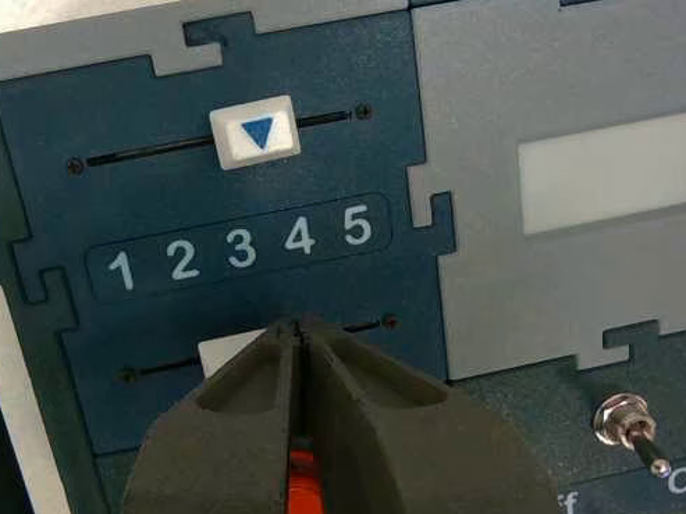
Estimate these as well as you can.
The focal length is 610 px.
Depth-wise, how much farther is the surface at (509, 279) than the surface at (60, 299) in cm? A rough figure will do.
approximately 3 cm
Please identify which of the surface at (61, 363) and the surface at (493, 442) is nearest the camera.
the surface at (493, 442)
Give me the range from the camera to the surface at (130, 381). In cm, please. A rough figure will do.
approximately 15 cm
